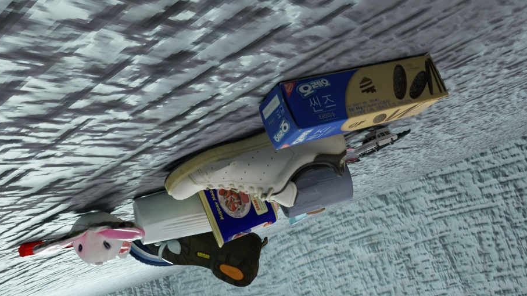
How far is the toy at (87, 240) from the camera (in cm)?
80.9
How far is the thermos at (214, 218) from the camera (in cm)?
85.0
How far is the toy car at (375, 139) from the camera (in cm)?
93.6
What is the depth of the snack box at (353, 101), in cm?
57.8
